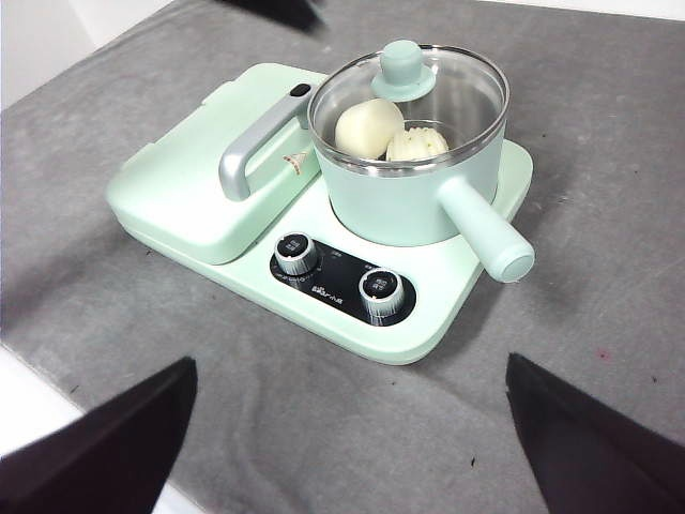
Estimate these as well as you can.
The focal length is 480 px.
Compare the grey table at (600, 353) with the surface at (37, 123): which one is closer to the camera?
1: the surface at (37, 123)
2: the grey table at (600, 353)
2

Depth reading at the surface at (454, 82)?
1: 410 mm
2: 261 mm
1

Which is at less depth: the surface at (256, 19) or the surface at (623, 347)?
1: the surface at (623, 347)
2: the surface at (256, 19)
1

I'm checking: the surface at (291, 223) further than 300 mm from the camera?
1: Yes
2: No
1

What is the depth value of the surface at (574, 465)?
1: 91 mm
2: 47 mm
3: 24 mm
1

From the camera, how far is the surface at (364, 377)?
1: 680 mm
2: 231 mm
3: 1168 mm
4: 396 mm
4

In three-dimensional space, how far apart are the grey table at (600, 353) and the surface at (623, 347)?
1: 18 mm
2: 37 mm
1

